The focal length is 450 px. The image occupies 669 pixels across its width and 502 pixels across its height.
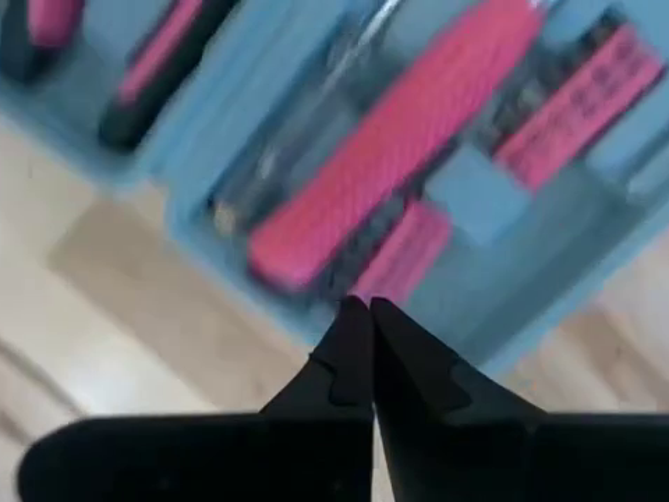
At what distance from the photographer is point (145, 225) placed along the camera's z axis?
0.168m

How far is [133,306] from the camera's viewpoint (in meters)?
0.180

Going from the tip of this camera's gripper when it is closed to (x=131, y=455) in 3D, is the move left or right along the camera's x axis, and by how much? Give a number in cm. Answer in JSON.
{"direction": "left", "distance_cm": 2.6}

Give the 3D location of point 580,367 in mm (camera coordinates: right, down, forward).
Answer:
(100, 47, 182)

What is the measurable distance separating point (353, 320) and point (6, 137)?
0.489 ft

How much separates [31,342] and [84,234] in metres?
0.057

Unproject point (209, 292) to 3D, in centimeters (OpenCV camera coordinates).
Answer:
(-4.9, 1.6, 17.7)

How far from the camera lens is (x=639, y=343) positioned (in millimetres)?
178

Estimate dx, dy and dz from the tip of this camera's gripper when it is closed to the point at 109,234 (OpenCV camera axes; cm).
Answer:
(-9.6, -2.5, 6.1)

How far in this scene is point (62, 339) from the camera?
0.186m

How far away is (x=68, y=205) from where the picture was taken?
16.7 centimetres

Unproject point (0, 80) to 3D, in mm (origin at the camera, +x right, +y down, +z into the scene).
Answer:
(-109, -56, 146)

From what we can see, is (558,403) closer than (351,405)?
No

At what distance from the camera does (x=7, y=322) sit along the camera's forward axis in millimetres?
185

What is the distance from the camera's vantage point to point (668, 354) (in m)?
0.179

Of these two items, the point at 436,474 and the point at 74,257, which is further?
the point at 74,257

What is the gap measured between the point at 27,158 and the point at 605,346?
0.231 m

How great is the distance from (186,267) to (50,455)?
5.64 inches

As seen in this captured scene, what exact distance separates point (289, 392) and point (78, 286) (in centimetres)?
14.9

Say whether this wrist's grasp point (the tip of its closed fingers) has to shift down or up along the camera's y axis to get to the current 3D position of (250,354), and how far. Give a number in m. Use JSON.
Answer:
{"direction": "down", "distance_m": 0.024}

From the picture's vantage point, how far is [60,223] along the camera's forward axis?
16.9 cm

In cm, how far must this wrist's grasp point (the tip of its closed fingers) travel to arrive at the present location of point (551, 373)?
11.2

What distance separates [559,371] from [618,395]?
0.028 m

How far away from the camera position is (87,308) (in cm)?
18.1
